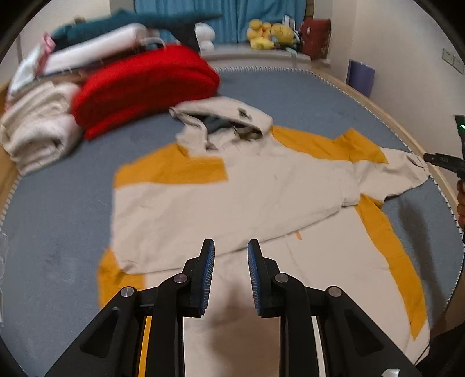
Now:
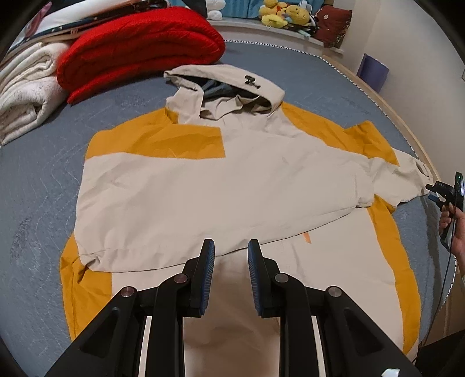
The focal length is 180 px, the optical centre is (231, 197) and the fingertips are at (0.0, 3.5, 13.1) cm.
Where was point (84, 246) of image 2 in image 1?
[121, 256]
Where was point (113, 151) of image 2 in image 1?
[138, 181]
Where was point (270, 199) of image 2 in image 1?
[266, 209]
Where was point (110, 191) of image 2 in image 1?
[140, 212]
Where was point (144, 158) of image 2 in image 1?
[165, 185]
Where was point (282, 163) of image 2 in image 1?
[274, 180]
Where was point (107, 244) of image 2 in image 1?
[141, 252]
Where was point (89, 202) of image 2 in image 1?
[123, 222]
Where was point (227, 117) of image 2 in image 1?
[227, 146]
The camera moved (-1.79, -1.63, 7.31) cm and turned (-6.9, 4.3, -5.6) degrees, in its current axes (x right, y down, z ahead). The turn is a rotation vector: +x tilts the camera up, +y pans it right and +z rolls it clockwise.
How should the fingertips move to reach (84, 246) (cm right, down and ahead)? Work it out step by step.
Match in image 1: (121, 256)
Lens distortion: too large to triangulate
Depth ~ 17.4 cm
Right of the camera ~ -19.7 cm
Down from the camera ~ 6.6 cm
Offset = (right, down, depth) - fingertips = (-19.7, 6.6, 17.4) - (0.0, 3.5, 13.1) = (-19.7, 3.1, 4.3) cm
If I closed now, would that point be between the fingertips? no
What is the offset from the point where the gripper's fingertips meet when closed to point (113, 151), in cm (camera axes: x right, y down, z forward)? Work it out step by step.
Match in image 1: (138, 181)
Lens distortion: too large to triangulate
Depth ~ 24.0 cm
Right of the camera ~ -19.2 cm
Down from the camera ~ -7.4 cm
Offset = (right, down, depth) - fingertips = (-19.2, -7.4, 24.0) - (0.0, 3.5, 13.1) = (-19.2, -10.9, 10.9) cm
If I closed now, would that point be between the fingertips? no
